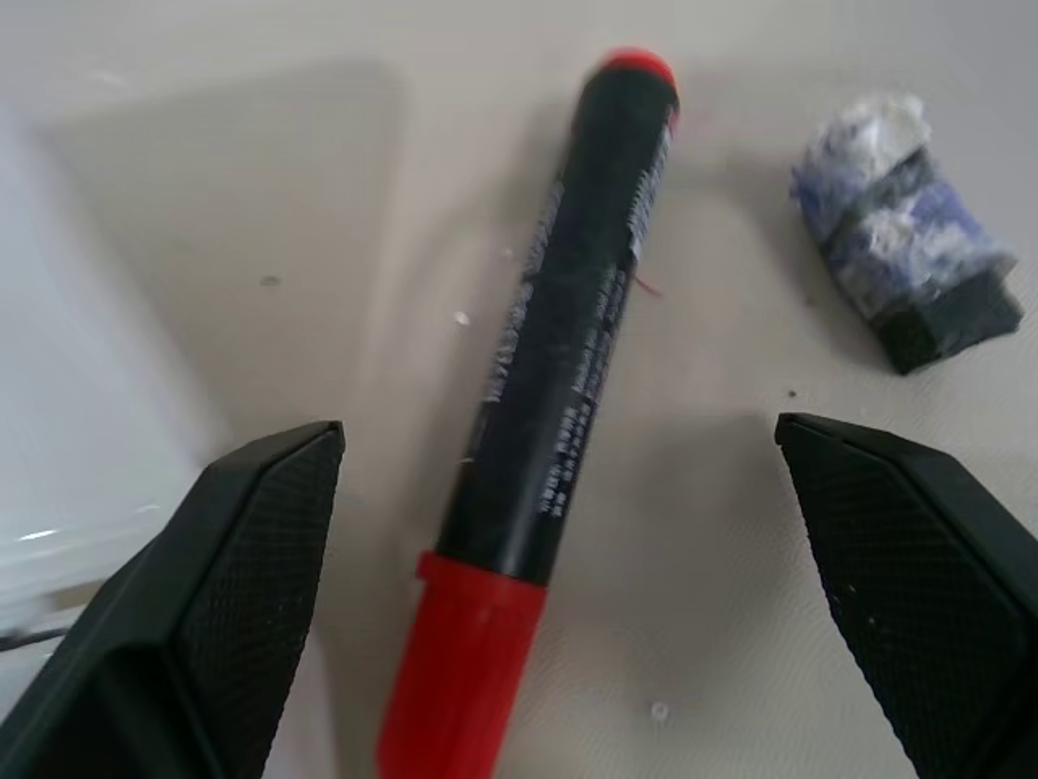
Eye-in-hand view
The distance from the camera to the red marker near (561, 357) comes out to 9.6 centimeters.
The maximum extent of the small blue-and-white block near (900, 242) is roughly 4.2 centimeters.
